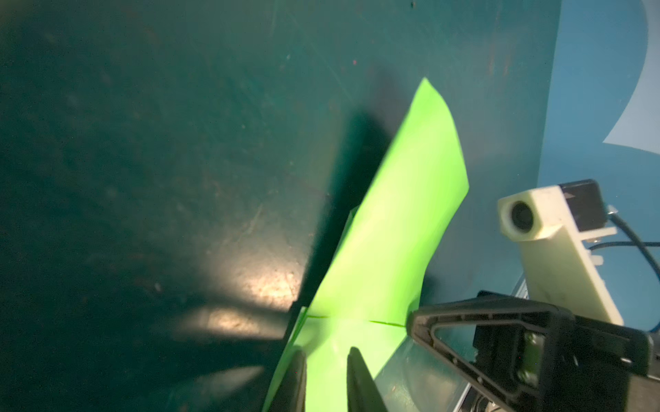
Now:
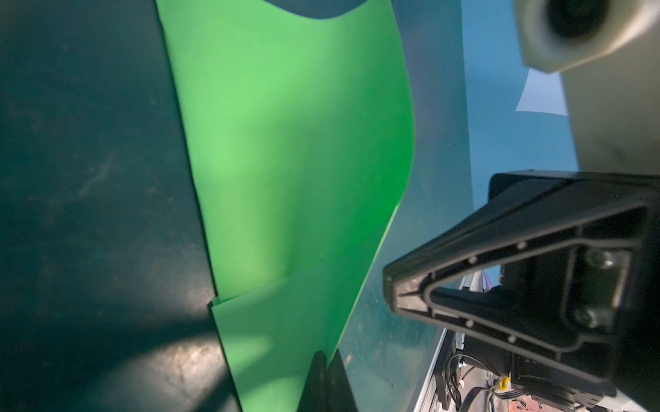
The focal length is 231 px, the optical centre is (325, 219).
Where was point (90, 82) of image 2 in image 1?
[253, 157]
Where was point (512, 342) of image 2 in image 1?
moved
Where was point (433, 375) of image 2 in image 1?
[460, 409]
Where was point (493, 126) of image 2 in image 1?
[571, 156]
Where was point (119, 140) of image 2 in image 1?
[264, 201]
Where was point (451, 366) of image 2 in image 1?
[480, 405]
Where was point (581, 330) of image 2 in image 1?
moved
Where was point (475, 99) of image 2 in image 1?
[555, 124]
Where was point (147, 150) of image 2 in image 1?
[280, 207]
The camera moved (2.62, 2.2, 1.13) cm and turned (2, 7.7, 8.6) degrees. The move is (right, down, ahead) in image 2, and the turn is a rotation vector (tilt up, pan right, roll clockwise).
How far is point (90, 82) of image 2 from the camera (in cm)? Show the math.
In image 1: (253, 157)
Lens distortion: small, but non-square pixels can throw off triangulation
Depth by eye ≈ 6.1 cm
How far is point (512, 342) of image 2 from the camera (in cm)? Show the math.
In image 1: it moved, so can't triangulate
Depth by eye ≈ 9.4 cm
